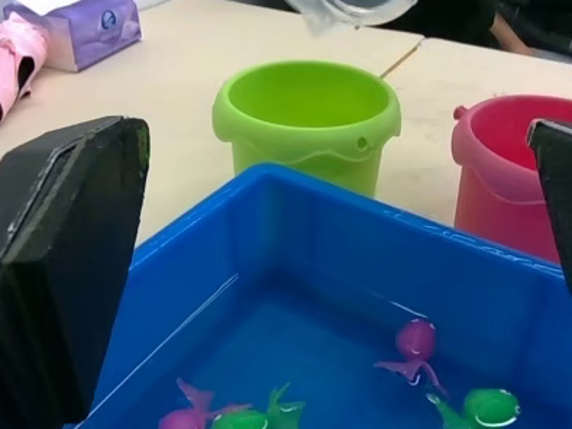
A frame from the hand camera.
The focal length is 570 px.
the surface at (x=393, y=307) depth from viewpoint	28.9 cm
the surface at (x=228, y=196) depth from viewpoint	29.1 cm
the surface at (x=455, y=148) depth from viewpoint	29.0 cm
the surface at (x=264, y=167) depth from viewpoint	30.9 cm
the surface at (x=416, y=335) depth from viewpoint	27.6 cm
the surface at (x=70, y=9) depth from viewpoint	61.9 cm
